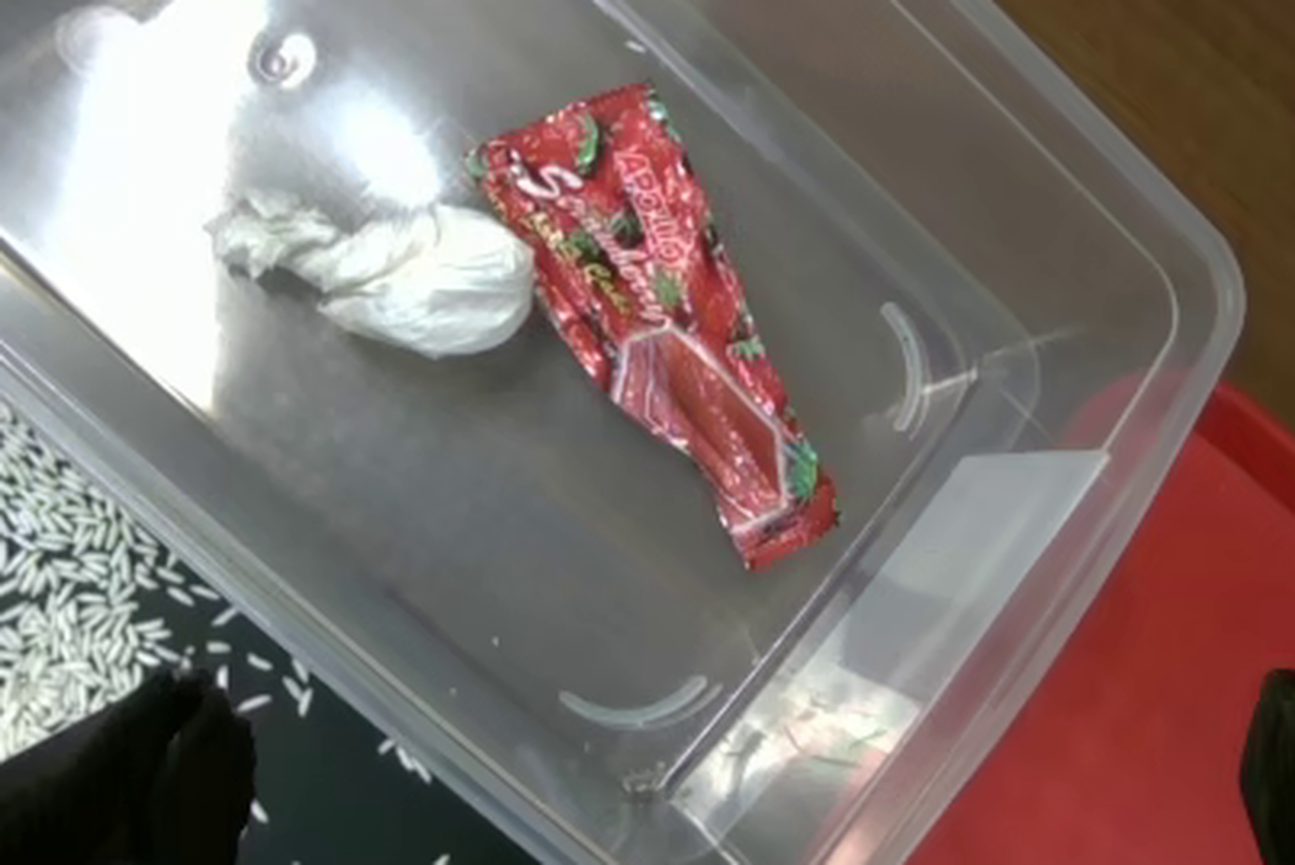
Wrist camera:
### If a cloth is pulled across the picture starting from the right edge, which gets covered first: the red-and-white wrapper or the white tissue?
The red-and-white wrapper.

### To set a cup down right next to the white tissue, which side of the image should it go on, left or right?
Left.

